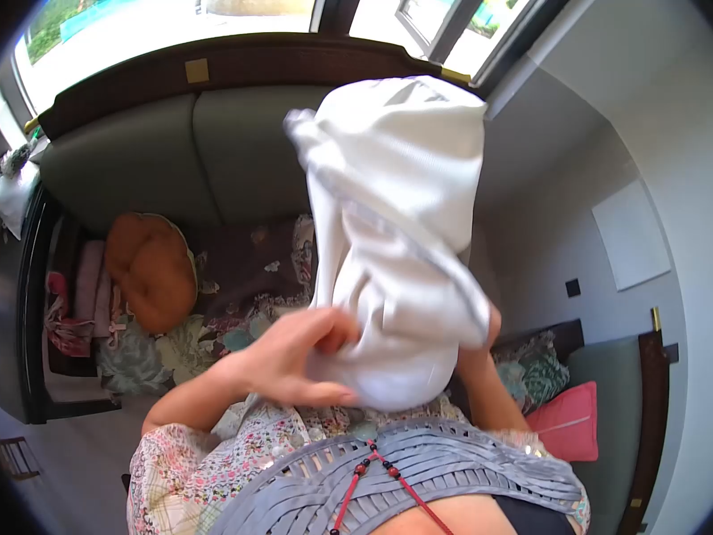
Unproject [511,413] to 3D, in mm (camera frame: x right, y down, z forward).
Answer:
(217, 208, 303)

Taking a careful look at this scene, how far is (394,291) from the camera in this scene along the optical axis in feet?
0.667

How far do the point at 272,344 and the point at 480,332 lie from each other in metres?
0.176

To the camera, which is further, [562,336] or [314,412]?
[562,336]

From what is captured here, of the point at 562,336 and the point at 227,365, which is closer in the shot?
the point at 227,365

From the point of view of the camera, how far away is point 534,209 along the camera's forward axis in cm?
111.5

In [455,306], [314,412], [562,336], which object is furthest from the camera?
[562,336]

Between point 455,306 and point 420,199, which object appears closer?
point 455,306

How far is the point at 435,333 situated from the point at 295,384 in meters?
0.121

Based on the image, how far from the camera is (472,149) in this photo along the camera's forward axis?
0.266m

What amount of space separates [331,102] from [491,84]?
27.67 inches

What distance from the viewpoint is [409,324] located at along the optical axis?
20.1cm

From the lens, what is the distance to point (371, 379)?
0.223 meters

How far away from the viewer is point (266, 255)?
2.863 feet

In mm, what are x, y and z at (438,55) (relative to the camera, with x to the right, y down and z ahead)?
(268, -729, 700)

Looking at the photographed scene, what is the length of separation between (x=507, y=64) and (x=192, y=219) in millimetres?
1166

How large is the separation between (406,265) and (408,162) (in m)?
0.101

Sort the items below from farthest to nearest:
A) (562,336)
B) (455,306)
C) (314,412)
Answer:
(562,336), (314,412), (455,306)

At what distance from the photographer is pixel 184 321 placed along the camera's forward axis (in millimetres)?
744

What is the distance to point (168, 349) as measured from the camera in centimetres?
69.7

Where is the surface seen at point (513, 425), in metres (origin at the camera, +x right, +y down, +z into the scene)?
(0.219, 0.226, 0.293)

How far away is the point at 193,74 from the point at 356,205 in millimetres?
621

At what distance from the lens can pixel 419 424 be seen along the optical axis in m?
0.221
